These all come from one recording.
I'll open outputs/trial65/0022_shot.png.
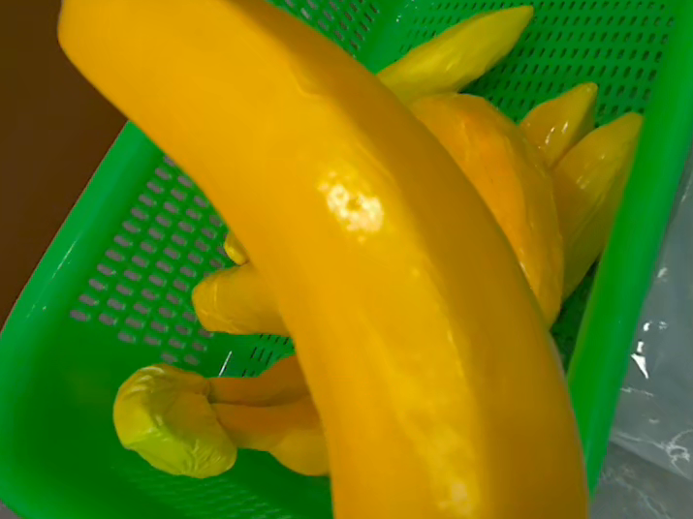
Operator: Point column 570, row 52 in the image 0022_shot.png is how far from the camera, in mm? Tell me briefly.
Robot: Depth: 349mm.
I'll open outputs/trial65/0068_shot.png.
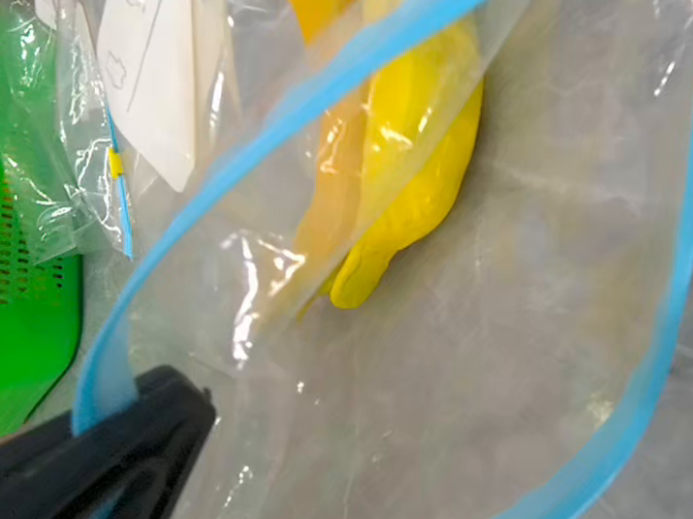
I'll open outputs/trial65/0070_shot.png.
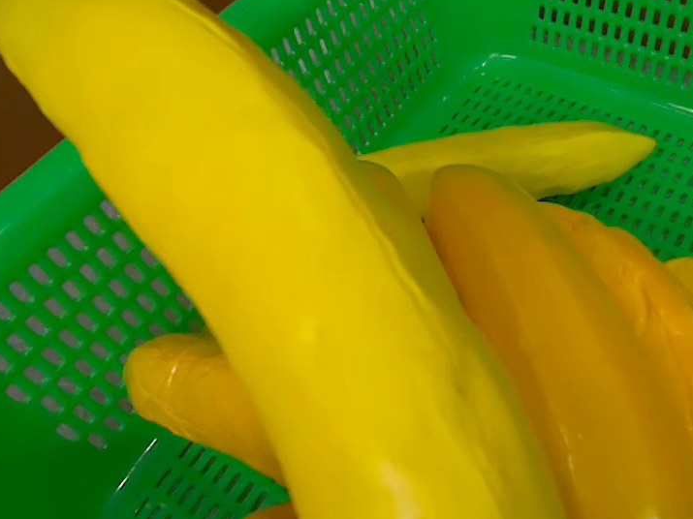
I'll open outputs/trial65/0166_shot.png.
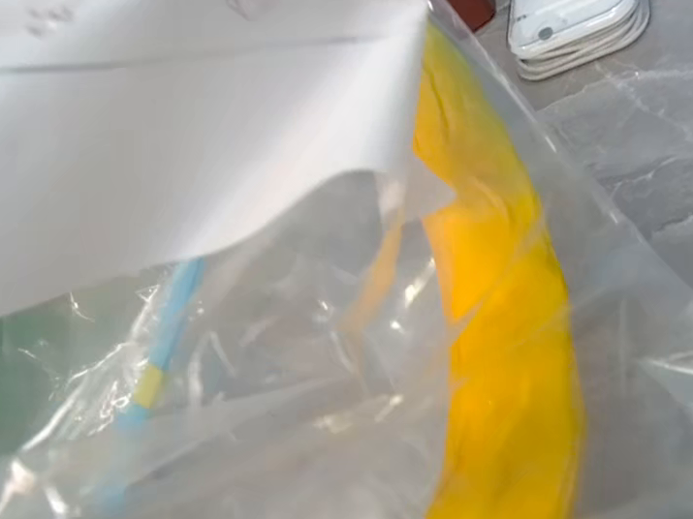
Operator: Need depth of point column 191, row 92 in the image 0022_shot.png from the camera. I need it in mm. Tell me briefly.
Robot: 128mm, roughly.
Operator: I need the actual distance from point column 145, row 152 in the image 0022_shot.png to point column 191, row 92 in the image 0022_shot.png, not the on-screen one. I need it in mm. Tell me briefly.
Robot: Close to 235mm.
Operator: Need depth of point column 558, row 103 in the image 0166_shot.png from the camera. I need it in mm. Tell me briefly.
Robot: 261mm or so.
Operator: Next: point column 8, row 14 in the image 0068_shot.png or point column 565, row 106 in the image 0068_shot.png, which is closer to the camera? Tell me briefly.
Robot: Point column 565, row 106 in the image 0068_shot.png is the nearer one.
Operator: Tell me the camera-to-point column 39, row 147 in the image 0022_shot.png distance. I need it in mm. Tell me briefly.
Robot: It's roughly 509mm from the lens.
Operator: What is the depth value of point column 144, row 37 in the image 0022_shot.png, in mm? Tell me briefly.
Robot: Close to 140mm.
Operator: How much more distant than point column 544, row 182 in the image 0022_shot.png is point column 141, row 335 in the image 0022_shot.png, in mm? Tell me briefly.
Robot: Looks like 131mm.
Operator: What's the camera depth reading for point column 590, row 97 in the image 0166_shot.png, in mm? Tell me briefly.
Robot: Somewhere near 250mm.
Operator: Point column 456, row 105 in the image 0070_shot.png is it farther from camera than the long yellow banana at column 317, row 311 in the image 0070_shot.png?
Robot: Yes
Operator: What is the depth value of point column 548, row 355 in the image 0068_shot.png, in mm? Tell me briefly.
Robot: Looks like 180mm.
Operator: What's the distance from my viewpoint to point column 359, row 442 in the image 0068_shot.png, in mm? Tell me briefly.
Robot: That's 249mm.
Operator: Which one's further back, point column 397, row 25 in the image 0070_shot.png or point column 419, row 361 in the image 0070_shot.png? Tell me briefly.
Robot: Point column 397, row 25 in the image 0070_shot.png is the more distant one.
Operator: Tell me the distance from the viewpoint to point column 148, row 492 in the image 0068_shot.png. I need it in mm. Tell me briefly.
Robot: Its depth is about 150mm.
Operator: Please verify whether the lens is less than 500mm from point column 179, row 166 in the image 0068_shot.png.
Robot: Yes
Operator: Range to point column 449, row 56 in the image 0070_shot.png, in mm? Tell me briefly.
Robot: Roughly 369mm from the viewpoint.
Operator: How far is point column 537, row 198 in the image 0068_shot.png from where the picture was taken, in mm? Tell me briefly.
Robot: 188mm from the camera.
